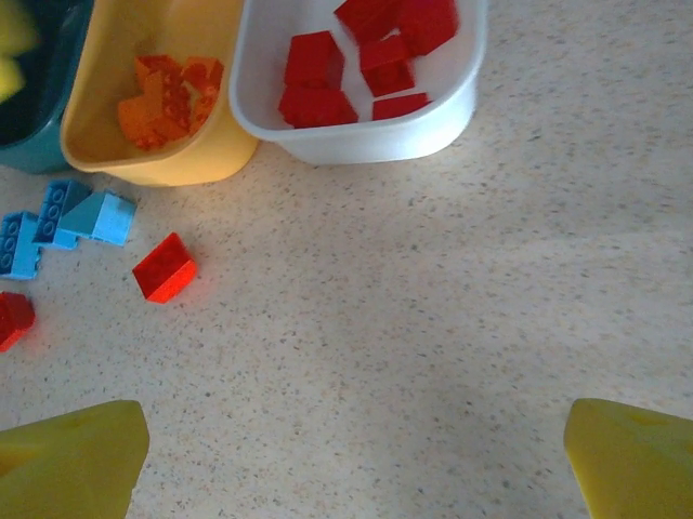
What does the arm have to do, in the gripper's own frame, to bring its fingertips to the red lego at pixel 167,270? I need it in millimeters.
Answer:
139 millimeters left, 74 millimeters down, 216 millimeters forward.
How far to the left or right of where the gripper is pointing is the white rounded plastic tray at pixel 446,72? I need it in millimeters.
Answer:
66 millimeters right.
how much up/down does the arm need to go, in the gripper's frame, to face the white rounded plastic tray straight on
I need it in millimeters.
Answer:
62 millimeters up.
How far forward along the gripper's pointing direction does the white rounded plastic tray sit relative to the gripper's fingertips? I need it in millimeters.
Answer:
256 millimeters.
